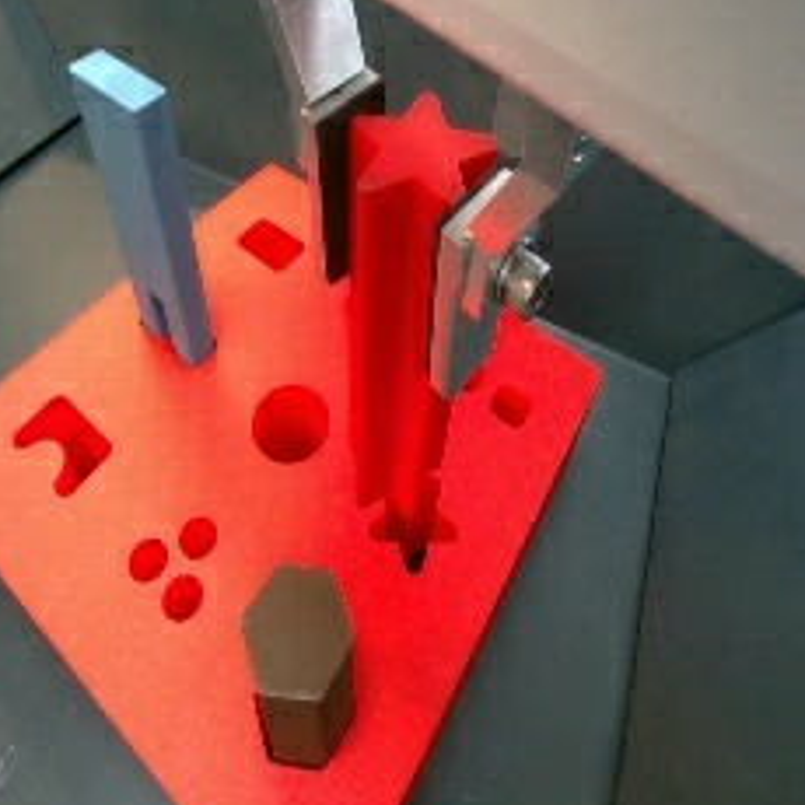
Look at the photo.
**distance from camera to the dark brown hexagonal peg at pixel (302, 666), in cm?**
15.0 cm

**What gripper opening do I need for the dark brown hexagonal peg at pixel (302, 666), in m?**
0.027 m

